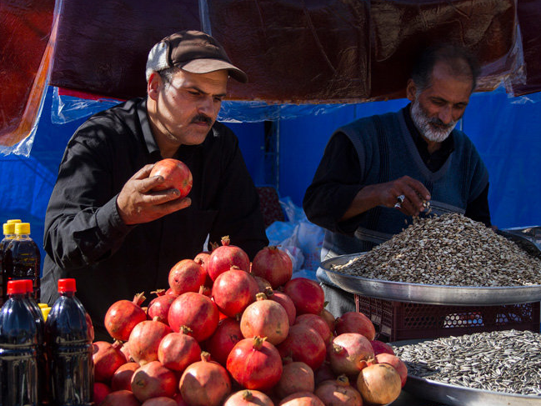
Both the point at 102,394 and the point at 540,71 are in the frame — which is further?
the point at 540,71

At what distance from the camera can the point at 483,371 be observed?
65.9 inches

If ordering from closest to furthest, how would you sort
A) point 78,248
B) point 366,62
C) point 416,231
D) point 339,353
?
point 339,353, point 78,248, point 416,231, point 366,62

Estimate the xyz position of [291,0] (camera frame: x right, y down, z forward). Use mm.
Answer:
(97, -944, 2789)

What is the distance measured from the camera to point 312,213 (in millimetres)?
2938

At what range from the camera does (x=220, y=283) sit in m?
1.50

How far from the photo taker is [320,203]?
9.49ft

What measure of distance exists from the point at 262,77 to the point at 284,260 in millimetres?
1376

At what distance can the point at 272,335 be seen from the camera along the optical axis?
1.42 m

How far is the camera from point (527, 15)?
3116 mm

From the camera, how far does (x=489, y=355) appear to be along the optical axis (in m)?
1.76

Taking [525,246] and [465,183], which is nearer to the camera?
[525,246]

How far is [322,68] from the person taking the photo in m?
2.94

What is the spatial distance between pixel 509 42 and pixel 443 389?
2.21 meters

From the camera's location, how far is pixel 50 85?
2.46 m

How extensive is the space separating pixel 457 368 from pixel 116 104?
1.71 m

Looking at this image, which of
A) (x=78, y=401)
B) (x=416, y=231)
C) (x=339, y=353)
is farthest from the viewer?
(x=416, y=231)

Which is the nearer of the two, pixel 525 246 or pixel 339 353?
pixel 339 353

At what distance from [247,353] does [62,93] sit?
166cm

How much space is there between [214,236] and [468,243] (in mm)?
1056

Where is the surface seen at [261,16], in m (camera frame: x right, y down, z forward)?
(-0.04, -0.86, 2.75)

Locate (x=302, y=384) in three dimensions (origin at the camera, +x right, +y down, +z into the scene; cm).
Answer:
(8, 43, 140)

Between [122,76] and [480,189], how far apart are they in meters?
1.96
